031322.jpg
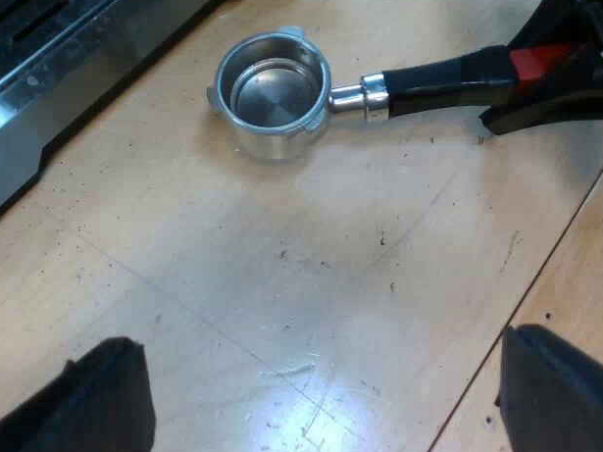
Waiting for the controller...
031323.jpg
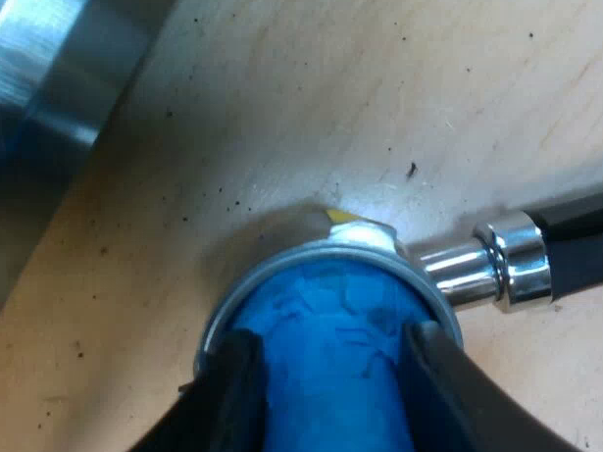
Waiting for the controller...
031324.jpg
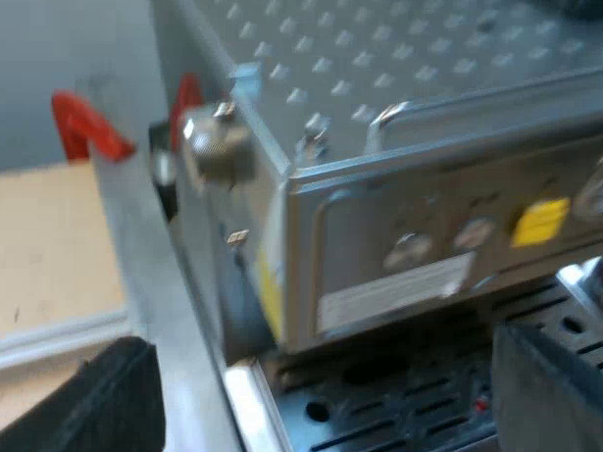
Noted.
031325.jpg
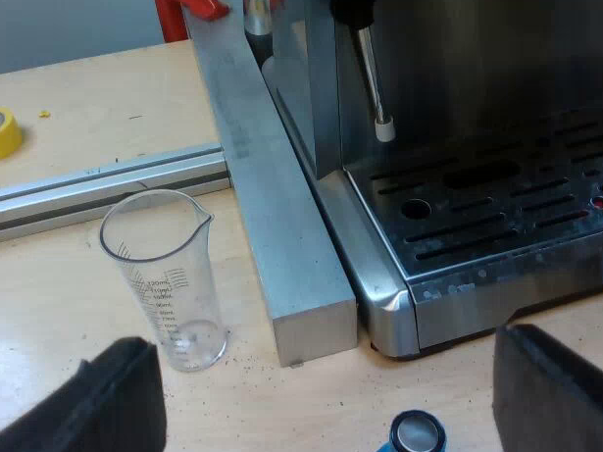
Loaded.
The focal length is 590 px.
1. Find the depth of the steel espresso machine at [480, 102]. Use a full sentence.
The distance between the camera and the steel espresso machine at [480, 102] comes out to 423 mm.
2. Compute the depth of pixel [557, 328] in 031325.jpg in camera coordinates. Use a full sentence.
The distance from the camera to pixel [557, 328] in 031325.jpg is 377 mm.
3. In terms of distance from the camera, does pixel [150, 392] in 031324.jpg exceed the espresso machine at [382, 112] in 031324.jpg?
No.
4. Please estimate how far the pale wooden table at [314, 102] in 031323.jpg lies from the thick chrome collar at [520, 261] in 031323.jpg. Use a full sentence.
The straight-line distance between the pale wooden table at [314, 102] in 031323.jpg and the thick chrome collar at [520, 261] in 031323.jpg is 69 mm.
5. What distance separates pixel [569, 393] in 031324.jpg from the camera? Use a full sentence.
Pixel [569, 393] in 031324.jpg is at a depth of 88 mm.
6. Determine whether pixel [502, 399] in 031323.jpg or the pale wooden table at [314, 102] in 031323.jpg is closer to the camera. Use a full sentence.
Looking at pixel [502, 399] in 031323.jpg and the pale wooden table at [314, 102] in 031323.jpg, the camera sits closer to pixel [502, 399] in 031323.jpg.
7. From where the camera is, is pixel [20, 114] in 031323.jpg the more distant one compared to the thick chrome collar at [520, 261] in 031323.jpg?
No.
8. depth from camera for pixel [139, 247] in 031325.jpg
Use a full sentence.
Pixel [139, 247] in 031325.jpg has a depth from the camera of 333 mm.
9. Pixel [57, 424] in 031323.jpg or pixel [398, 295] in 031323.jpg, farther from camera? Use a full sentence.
Of the pair pixel [57, 424] in 031323.jpg and pixel [398, 295] in 031323.jpg, the one farther out is pixel [57, 424] in 031323.jpg.
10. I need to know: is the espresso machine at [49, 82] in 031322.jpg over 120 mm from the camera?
Yes.
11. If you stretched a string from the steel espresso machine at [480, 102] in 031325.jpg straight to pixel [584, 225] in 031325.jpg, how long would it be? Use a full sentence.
The steel espresso machine at [480, 102] in 031325.jpg and pixel [584, 225] in 031325.jpg sit about 115 mm from each other.
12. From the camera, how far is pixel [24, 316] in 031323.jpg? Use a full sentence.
Pixel [24, 316] in 031323.jpg appears at a camera distance of 161 mm.
